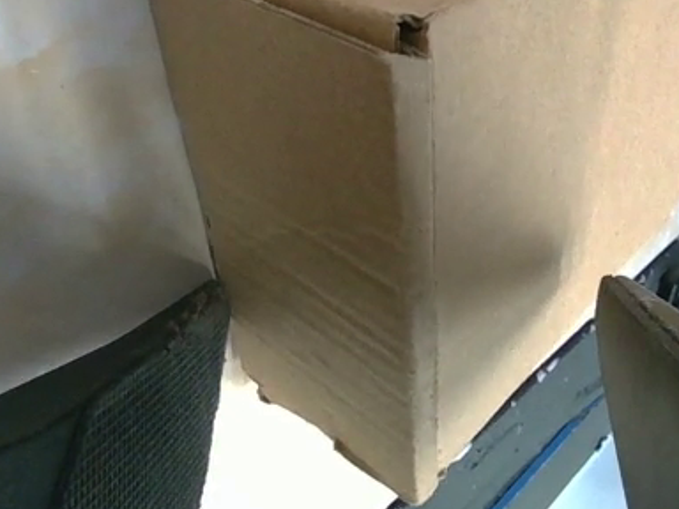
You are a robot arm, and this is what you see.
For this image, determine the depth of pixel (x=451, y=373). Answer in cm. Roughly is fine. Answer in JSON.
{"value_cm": 13}
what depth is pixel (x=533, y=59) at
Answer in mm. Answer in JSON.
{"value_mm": 105}
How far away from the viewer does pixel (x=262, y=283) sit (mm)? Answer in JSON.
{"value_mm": 139}
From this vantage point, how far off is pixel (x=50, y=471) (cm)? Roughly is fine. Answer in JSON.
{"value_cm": 8}
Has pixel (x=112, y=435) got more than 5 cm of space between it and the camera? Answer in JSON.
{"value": true}
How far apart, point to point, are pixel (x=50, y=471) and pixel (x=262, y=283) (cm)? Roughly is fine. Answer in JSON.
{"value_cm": 6}
